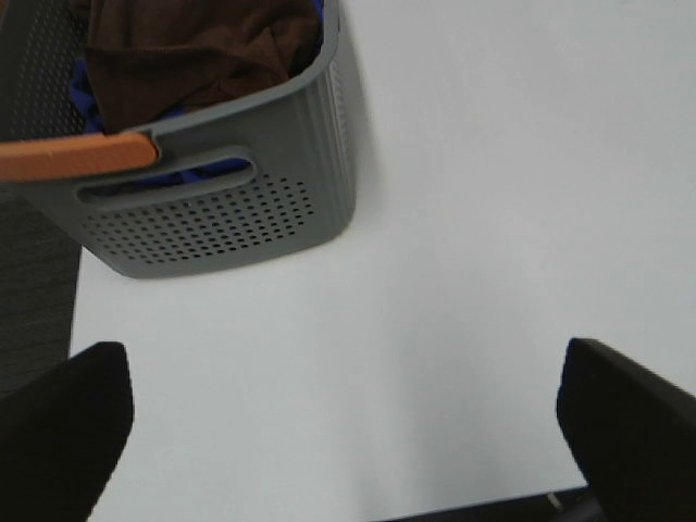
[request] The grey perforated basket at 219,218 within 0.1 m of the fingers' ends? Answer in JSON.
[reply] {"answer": false}
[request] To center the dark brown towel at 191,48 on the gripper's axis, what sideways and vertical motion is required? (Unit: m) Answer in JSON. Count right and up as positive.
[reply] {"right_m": -0.120, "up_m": 0.060}
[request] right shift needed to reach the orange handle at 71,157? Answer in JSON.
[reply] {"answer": false}
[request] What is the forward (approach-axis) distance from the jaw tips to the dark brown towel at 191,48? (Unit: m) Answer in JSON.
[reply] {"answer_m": 0.368}
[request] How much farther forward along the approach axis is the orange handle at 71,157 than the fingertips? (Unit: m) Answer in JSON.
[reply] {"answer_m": 0.211}
